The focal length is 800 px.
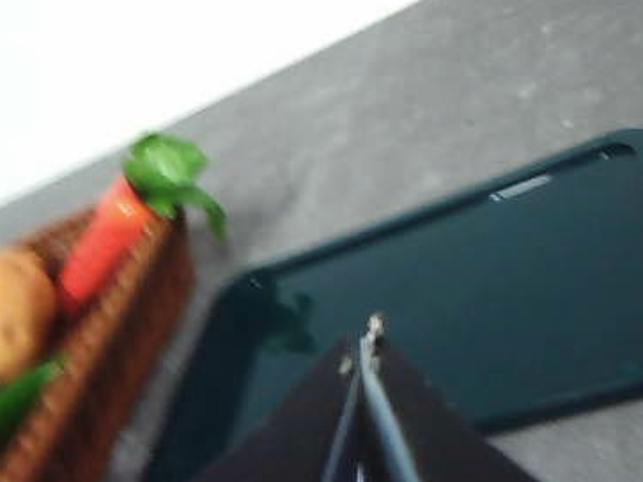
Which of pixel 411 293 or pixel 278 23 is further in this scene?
pixel 278 23

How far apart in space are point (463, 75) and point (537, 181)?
18.4 cm

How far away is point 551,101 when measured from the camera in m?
0.464

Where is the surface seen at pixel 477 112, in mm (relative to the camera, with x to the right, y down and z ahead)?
(100, -83, 506)

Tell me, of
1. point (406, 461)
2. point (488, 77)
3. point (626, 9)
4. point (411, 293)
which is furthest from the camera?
point (488, 77)

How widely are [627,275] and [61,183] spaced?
74.0 centimetres

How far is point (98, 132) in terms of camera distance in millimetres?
903

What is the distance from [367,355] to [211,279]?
41.9 cm

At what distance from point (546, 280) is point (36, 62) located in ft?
2.245

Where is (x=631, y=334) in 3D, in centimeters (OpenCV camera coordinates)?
(11.6, 3.5, 29.7)

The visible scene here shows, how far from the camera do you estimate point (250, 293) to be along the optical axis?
0.484 m

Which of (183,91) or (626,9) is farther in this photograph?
(183,91)

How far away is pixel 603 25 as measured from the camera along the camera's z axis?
1.648 ft

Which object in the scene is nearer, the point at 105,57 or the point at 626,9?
the point at 626,9

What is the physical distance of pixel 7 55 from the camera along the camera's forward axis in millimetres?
858

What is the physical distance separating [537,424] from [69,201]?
663 mm

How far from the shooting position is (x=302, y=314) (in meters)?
0.433

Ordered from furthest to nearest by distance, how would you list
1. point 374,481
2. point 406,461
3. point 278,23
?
point 278,23 > point 374,481 > point 406,461

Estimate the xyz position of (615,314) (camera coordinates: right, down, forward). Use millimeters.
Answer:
(115, 29, 309)

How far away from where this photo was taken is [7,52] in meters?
0.857

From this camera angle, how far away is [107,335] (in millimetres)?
417

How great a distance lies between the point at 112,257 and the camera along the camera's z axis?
0.522m

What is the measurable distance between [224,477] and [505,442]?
0.754 ft
